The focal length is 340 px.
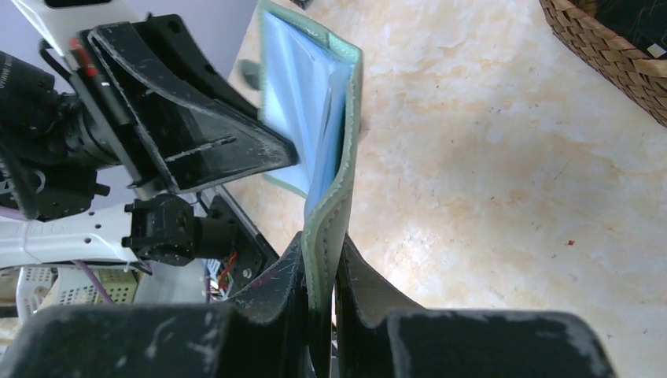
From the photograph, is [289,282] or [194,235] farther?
[194,235]

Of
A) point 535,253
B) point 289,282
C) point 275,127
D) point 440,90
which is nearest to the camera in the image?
point 289,282

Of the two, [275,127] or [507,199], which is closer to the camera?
[275,127]

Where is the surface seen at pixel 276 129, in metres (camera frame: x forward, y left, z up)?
(0.189, 0.032, 0.034)

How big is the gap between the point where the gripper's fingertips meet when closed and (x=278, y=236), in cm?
33.3

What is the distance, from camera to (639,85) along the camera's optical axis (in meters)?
0.180

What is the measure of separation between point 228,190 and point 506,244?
46.6cm

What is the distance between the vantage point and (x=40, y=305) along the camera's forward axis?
830mm

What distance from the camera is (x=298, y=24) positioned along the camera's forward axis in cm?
14.3

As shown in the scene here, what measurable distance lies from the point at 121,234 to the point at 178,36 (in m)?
0.309

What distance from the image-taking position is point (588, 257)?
224 mm

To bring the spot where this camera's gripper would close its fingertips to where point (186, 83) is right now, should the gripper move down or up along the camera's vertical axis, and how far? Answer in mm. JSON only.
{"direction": "up", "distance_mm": 82}

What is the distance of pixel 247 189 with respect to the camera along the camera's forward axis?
1.808 ft

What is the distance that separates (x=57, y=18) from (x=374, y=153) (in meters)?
0.277

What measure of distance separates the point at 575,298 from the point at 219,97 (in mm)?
264

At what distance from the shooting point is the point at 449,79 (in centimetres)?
32.1

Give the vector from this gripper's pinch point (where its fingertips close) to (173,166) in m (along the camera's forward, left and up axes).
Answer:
(0.057, 0.093, 0.036)

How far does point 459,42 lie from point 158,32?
0.848 feet

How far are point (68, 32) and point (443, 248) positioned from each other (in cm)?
29.7

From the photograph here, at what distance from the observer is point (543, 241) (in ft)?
0.801

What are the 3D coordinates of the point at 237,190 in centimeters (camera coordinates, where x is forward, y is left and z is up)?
(57.4, 16.1, 0.2)

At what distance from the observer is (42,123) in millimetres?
225

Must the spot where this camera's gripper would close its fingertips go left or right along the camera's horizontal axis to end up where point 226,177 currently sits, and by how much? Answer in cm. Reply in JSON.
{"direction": "left", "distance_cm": 6.0}

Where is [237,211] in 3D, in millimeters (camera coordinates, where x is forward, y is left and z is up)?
(554, 157, -33)

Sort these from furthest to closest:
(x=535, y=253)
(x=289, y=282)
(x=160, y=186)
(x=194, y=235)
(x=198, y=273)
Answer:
1. (x=198, y=273)
2. (x=194, y=235)
3. (x=535, y=253)
4. (x=160, y=186)
5. (x=289, y=282)

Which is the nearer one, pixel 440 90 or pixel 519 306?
pixel 519 306

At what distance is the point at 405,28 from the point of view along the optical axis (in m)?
0.371
